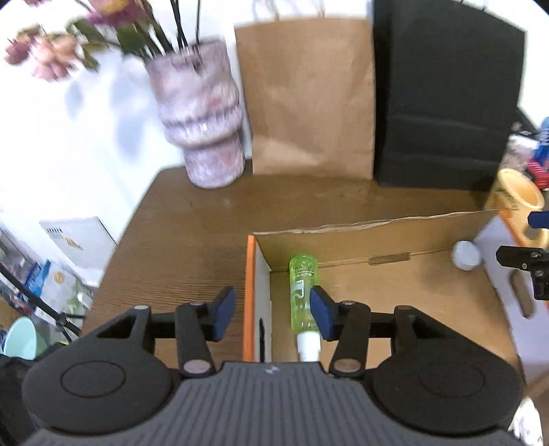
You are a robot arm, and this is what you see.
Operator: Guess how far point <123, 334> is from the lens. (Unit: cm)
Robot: 8.1 centimetres
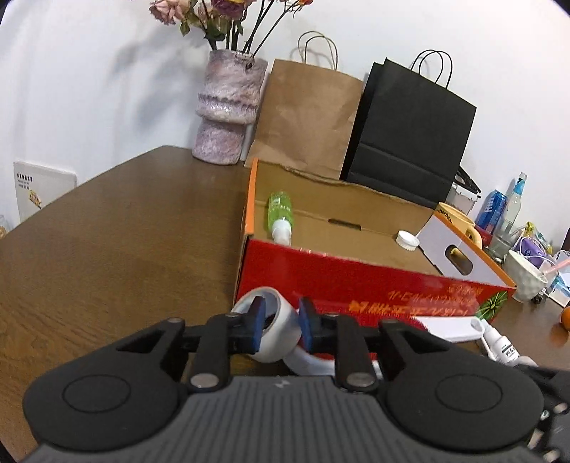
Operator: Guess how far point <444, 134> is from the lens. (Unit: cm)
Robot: 48.0 centimetres
